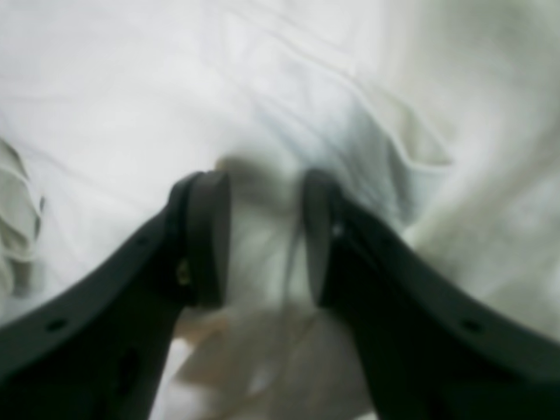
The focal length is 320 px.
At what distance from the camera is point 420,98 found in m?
0.105

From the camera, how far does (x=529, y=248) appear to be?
4.11 inches

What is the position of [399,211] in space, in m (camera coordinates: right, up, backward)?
(0.039, 0.000, -0.107)

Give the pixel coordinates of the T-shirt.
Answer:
(124, 87)

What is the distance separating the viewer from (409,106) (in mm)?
105

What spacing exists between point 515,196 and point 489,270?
2.5 centimetres

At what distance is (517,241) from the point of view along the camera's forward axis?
105 millimetres

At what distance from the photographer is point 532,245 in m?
0.104

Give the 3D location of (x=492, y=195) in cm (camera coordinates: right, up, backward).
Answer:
(6.7, 0.5, -10.4)

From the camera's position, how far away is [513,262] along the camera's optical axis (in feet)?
0.345

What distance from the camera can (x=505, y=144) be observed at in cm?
10.4

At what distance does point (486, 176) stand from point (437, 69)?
0.038 meters

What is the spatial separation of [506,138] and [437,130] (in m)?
0.022

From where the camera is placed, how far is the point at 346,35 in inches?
4.23

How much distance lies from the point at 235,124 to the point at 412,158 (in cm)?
6.1
